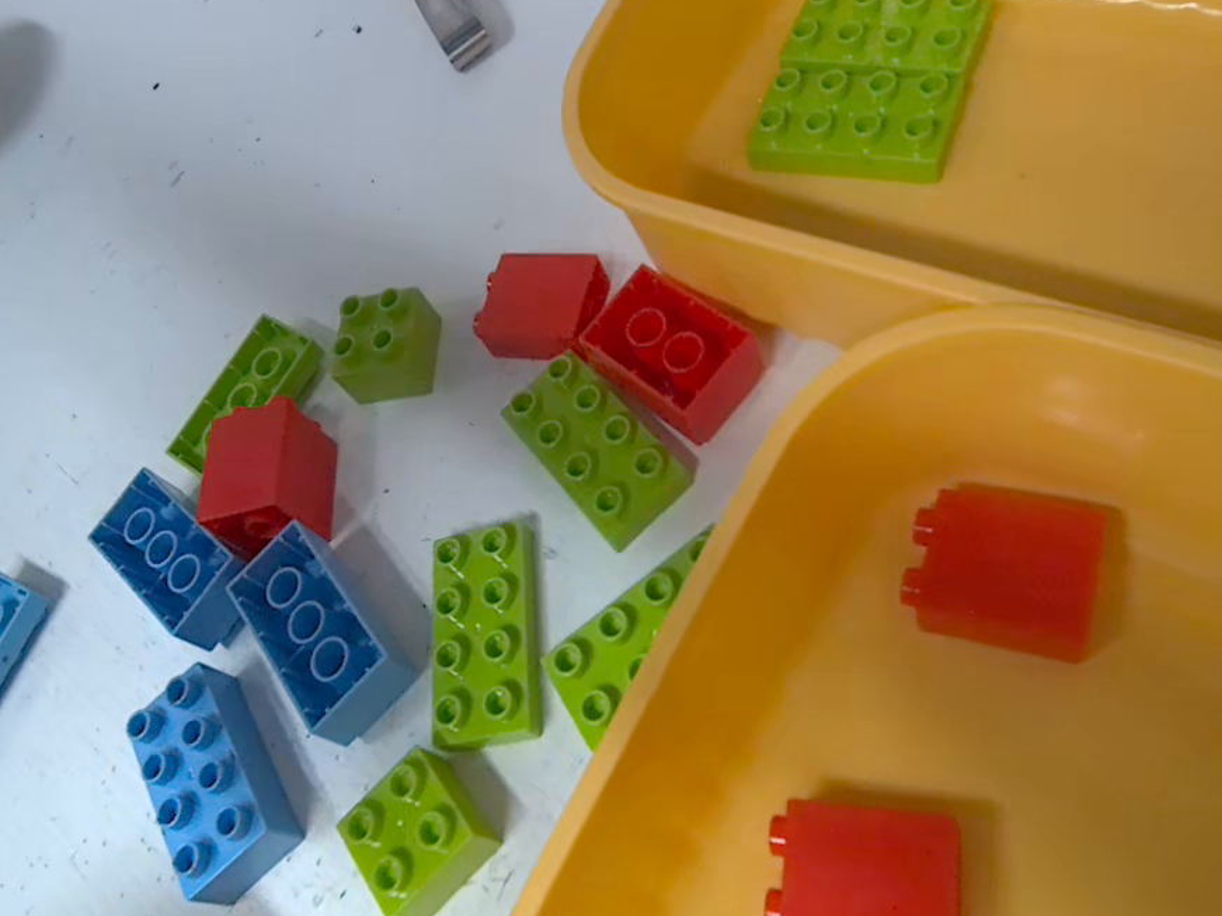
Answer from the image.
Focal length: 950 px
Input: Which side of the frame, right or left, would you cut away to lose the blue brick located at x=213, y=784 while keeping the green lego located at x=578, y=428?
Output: left
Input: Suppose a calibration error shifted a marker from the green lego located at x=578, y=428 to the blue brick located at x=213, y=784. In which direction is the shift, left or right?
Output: left
